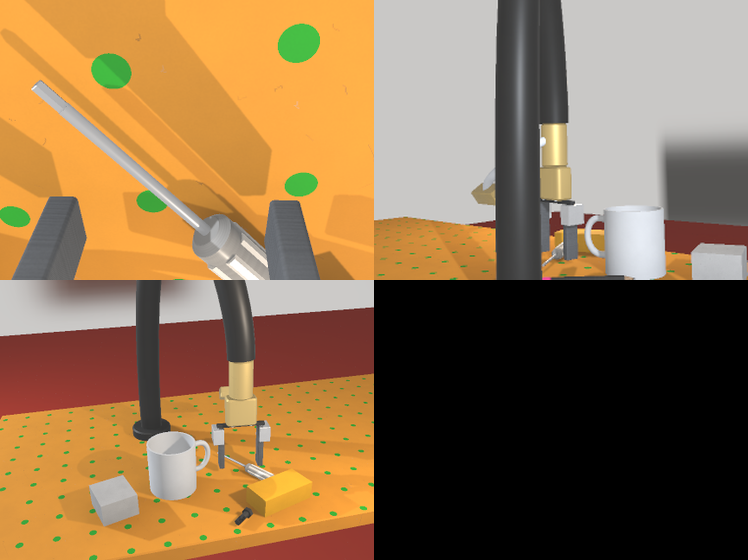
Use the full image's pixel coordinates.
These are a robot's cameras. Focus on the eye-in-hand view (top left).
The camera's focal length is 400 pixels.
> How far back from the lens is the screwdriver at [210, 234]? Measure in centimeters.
14.3 cm
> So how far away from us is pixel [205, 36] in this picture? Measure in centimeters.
11.1 cm
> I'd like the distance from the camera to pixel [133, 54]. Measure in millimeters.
115 mm
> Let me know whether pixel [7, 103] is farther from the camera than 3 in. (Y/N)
Y
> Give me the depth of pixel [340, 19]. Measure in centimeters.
10.7 cm
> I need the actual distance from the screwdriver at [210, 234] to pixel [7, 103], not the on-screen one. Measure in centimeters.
8.2 cm
